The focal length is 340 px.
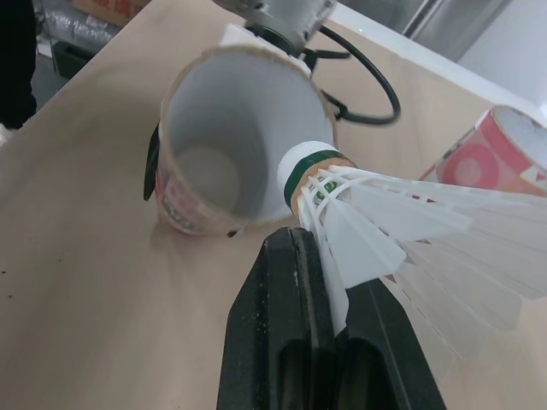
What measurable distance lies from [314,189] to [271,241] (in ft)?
0.075

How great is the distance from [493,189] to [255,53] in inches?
7.04

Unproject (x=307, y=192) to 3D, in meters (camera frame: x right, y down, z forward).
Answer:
(0.009, -0.004, 0.094)

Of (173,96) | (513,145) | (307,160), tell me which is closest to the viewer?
(307,160)

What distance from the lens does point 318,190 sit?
9.0 centimetres

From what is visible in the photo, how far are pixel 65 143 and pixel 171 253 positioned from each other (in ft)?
0.376

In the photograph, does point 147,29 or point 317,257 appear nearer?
point 317,257

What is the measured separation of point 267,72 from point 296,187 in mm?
76

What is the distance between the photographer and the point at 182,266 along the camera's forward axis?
0.733 feet

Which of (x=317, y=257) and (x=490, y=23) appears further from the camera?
(x=490, y=23)

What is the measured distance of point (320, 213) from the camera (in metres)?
0.084

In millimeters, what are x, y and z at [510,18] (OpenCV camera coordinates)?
(669, -529, 943)

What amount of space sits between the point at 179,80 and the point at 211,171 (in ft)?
0.258

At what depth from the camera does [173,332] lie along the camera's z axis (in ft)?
0.647

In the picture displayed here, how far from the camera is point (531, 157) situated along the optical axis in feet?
0.660

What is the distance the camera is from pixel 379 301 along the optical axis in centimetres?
6.4

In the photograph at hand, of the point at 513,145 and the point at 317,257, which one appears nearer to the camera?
the point at 317,257

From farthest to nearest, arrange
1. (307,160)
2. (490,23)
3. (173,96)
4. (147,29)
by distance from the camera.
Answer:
(490,23)
(147,29)
(173,96)
(307,160)

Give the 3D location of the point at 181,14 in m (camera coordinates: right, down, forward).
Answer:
(-0.112, -0.229, 0.401)

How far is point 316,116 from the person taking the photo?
155mm

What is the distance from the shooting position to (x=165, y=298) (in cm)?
20.7

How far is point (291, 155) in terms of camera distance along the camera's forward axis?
10.7cm
